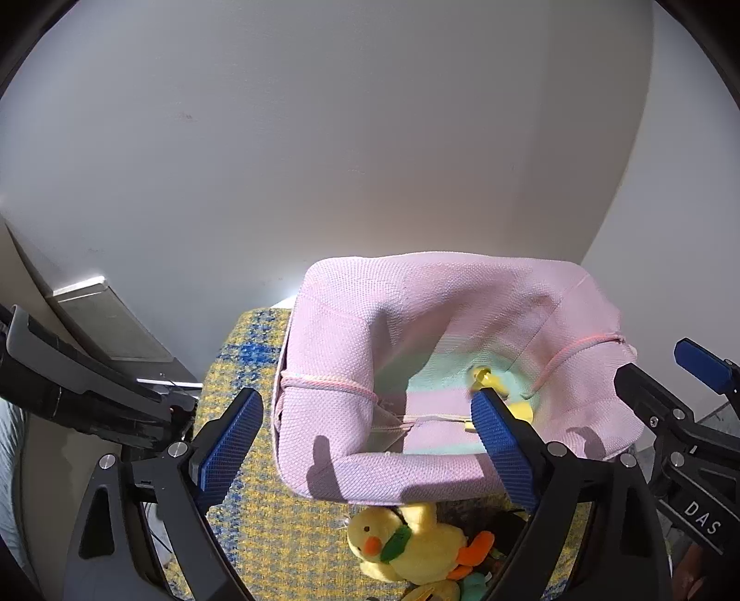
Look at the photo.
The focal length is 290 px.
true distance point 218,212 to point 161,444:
65.4 cm
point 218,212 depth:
31.6 cm
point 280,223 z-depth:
33.9 cm
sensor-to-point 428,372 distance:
31.2 cm
